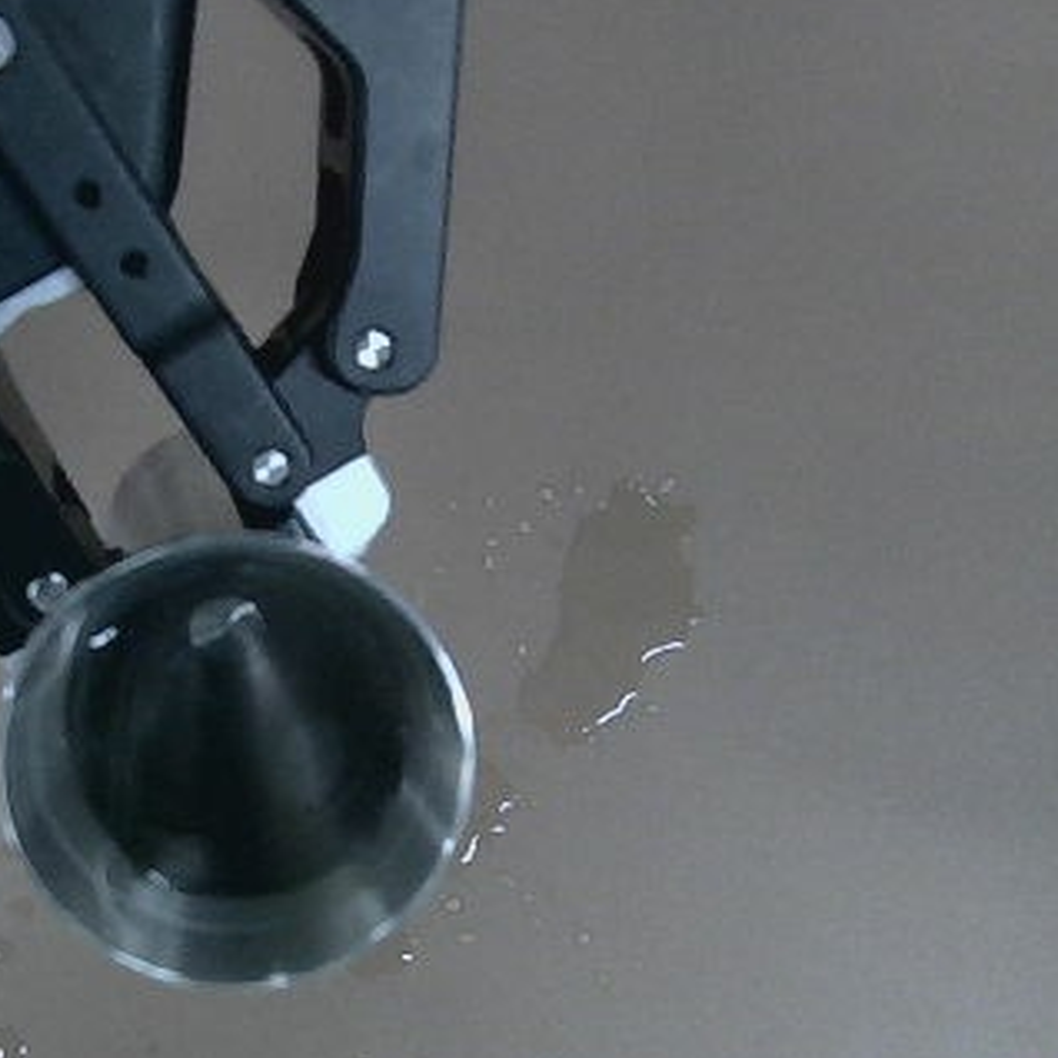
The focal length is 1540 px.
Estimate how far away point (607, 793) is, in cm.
35.7
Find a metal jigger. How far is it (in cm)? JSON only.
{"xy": [234, 770], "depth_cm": 17.1}
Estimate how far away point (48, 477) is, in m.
0.198
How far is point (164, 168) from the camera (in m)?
0.179
